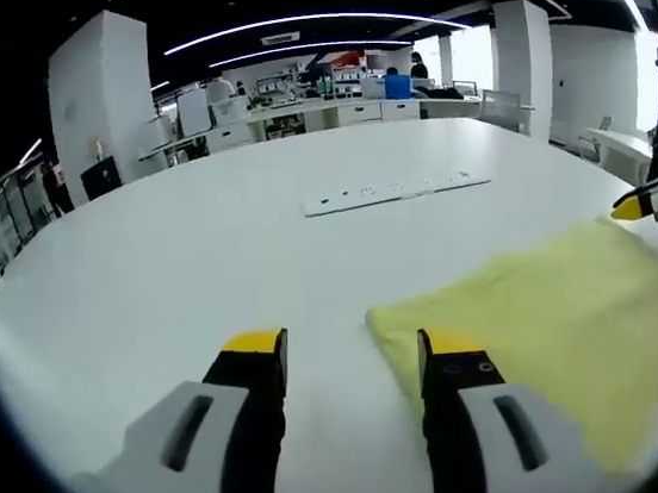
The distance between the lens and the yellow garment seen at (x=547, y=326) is 0.121 m.
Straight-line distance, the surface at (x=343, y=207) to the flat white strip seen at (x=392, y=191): 0.077 m.
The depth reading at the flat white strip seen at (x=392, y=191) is 0.330 m.
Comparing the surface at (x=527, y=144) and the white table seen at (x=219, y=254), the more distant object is the surface at (x=527, y=144).
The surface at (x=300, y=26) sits 4.142 m from the camera.
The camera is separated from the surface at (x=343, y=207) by 0.309 m.
